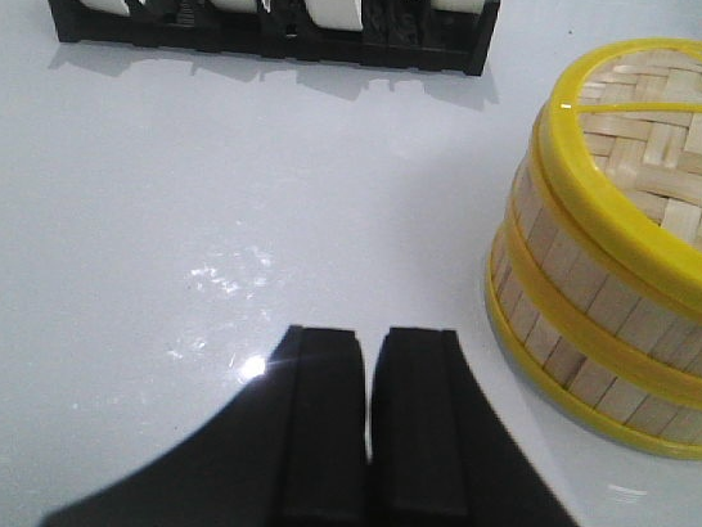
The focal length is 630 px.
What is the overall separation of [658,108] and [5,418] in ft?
1.27

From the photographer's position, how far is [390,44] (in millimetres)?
593

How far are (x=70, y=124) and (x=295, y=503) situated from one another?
51.5 cm

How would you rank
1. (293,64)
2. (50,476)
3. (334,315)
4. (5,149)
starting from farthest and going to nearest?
1. (293,64)
2. (5,149)
3. (334,315)
4. (50,476)

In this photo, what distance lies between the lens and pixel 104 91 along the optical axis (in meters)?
0.55

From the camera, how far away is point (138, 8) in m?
0.58

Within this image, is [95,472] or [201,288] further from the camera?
[201,288]

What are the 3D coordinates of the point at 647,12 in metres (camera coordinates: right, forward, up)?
(0.351, 0.728, 0.297)

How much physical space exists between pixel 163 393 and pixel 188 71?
12.90 inches

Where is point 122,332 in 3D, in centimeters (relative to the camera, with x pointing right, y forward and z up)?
(-14.0, 39.7, -4.2)

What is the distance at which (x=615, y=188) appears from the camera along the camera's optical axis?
29.9 cm

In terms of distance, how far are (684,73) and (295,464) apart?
0.36 m

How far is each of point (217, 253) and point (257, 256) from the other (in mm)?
27

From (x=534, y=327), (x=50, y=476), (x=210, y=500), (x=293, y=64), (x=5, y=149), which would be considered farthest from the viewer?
(x=293, y=64)

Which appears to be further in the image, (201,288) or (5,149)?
(5,149)

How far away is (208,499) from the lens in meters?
0.07

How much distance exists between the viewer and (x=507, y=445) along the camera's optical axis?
8.4cm

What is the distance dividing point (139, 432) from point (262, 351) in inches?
3.23

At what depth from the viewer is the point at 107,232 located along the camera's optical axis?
447 mm

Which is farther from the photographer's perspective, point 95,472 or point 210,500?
point 95,472

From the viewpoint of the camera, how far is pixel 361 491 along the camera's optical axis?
7.7 cm

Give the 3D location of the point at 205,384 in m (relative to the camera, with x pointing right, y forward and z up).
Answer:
(-0.086, 0.379, -0.071)

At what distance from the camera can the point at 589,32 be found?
68.7 cm
